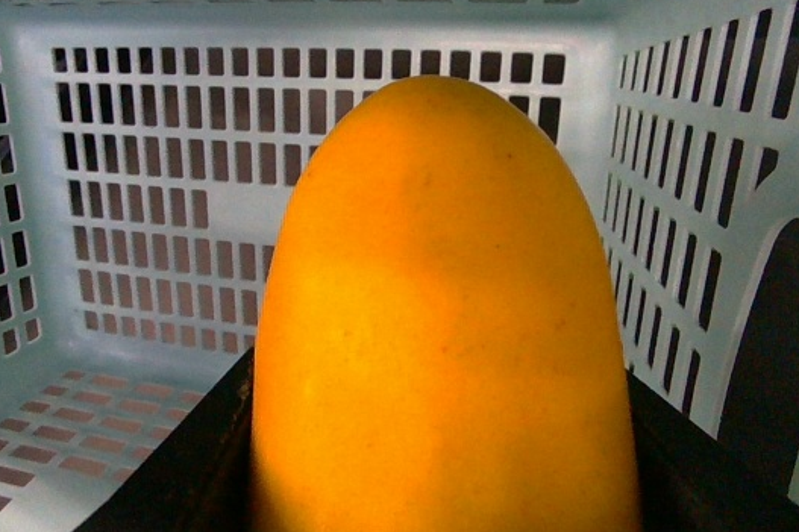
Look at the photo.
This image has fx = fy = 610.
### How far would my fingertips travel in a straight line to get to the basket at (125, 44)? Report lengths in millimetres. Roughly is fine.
Around 276mm, I'd say.

